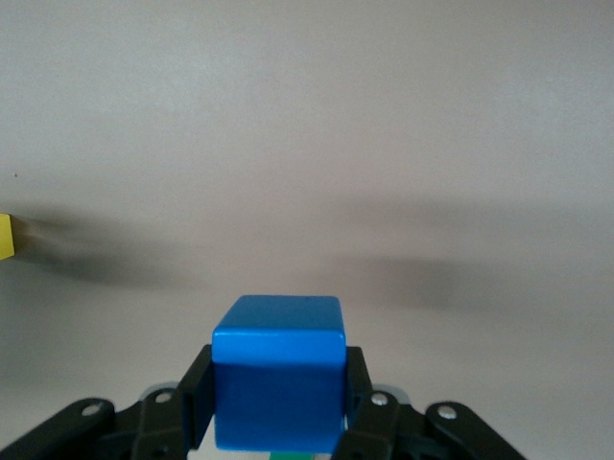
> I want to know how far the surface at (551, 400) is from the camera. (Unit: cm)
About 44.0 centimeters.
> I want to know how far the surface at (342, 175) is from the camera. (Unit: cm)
About 38.9 centimeters.
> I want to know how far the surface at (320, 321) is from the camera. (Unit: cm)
About 14.6 centimeters.
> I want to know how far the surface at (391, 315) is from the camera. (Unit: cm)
About 42.5 centimeters.
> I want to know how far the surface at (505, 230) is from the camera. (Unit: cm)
About 39.3 centimeters.
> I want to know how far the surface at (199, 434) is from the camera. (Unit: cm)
About 12.5 centimeters.
